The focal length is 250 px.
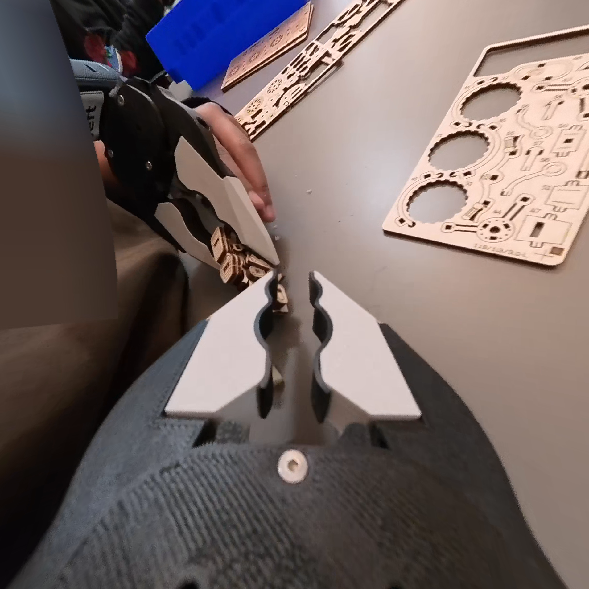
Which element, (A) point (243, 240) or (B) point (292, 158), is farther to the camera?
(B) point (292, 158)

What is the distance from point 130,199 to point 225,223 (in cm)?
9.7

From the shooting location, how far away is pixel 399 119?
0.205 meters

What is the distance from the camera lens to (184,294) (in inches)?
10.15

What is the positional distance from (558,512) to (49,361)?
0.241 m

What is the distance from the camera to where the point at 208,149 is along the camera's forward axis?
156mm

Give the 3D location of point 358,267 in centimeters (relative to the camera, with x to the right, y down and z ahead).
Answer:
(4.4, -1.9, 17.0)

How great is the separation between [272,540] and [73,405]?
0.151 m

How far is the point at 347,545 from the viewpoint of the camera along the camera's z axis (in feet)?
0.132

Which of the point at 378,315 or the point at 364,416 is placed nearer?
the point at 364,416

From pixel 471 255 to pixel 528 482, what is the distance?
0.340 feet

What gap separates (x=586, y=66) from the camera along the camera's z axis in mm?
145

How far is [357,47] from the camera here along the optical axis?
28.0cm

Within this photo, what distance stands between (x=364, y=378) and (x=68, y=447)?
0.527 ft

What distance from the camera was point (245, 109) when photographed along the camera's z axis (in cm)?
35.6

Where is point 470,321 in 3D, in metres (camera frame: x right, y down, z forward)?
(0.090, 0.014, 0.126)

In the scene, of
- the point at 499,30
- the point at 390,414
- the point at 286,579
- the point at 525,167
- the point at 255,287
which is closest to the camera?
the point at 286,579

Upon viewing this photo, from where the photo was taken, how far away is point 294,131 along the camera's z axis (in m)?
0.277

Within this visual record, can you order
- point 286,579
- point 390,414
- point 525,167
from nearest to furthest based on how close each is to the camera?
point 286,579 → point 390,414 → point 525,167

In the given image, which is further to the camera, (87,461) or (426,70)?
(426,70)

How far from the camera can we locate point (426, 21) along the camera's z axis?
0.780 feet

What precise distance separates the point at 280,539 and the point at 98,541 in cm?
3.0

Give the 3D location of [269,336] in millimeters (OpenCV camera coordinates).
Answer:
(-18, 31, 184)
